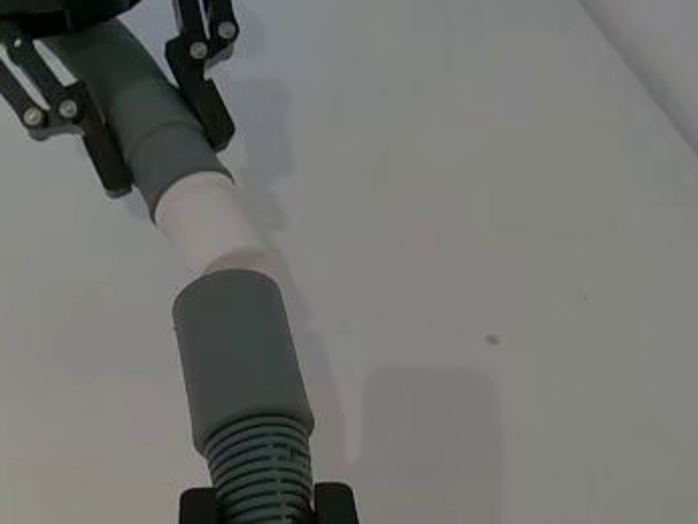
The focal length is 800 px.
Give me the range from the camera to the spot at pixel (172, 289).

33.2 cm

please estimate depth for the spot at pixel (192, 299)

18.8 cm

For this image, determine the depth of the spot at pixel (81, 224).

34.9 cm

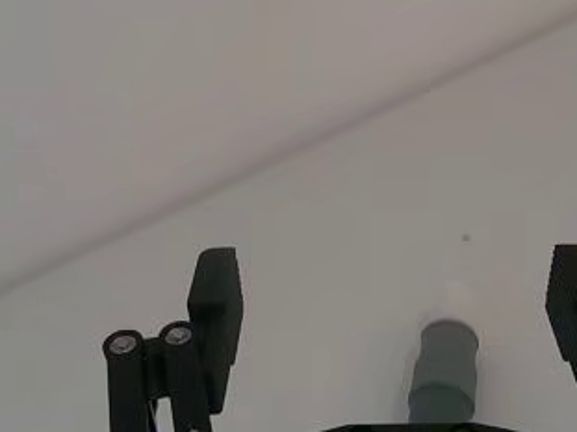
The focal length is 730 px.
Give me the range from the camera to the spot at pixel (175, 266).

42.1 cm

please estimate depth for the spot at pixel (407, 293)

36.4 cm

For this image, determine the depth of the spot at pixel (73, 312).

40.2 cm

